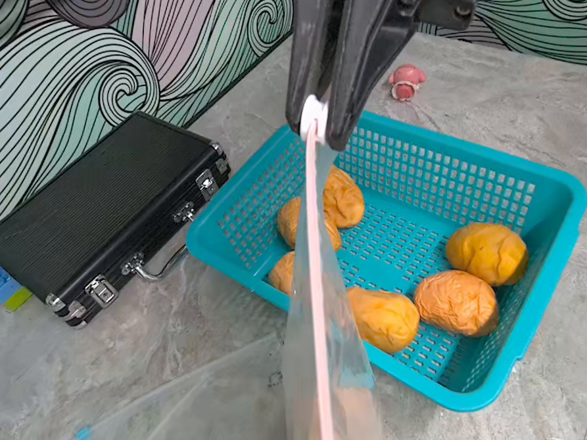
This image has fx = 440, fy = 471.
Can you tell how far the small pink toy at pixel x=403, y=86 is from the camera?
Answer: The estimated depth of the small pink toy at pixel x=403, y=86 from the camera is 711 mm.
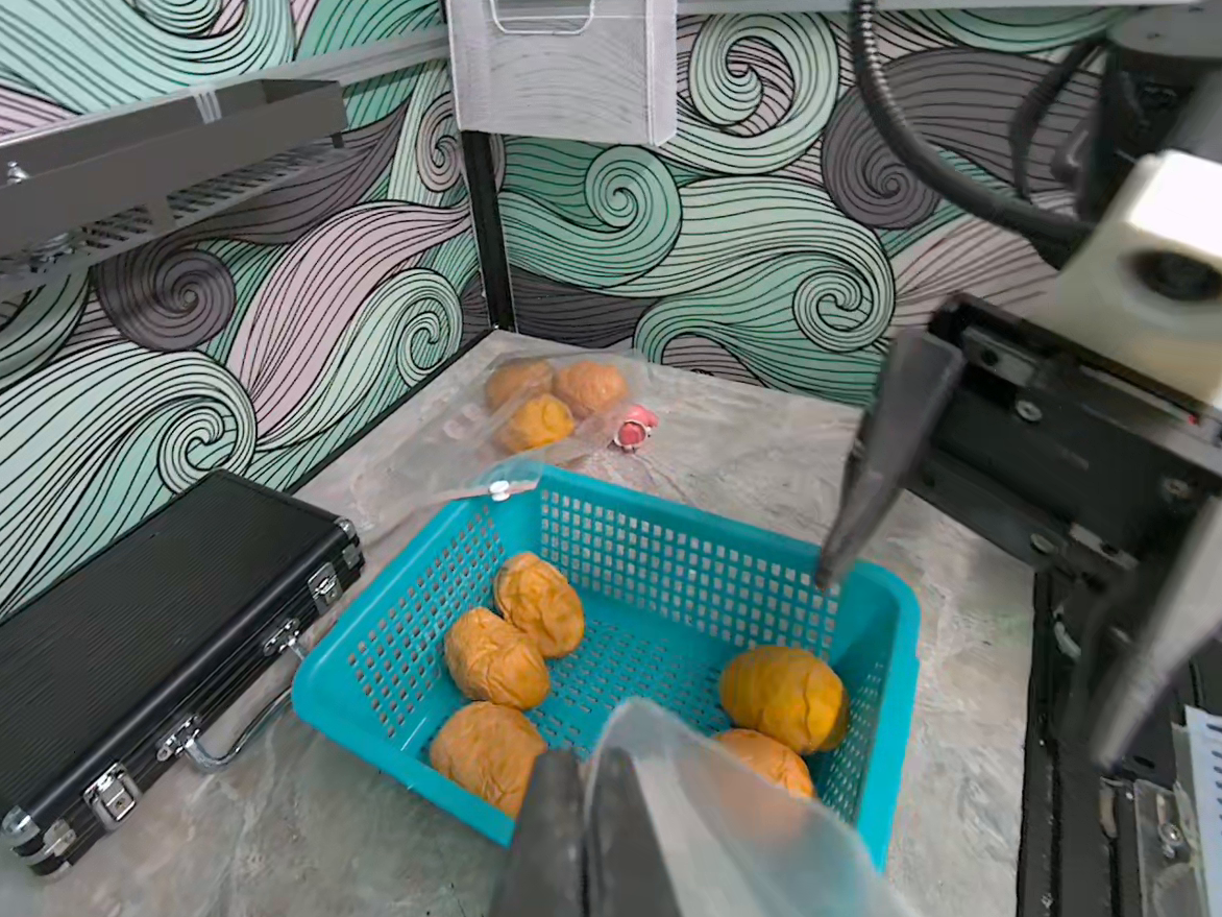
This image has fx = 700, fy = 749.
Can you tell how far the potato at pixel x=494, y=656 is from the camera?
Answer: The estimated depth of the potato at pixel x=494, y=656 from the camera is 525 mm.
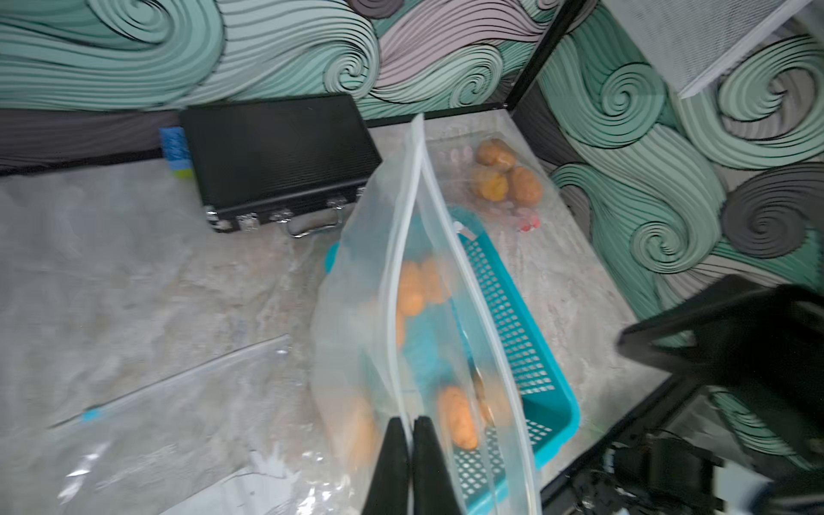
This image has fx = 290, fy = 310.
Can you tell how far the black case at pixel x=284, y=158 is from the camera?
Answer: The estimated depth of the black case at pixel x=284, y=158 from the camera is 487 mm.
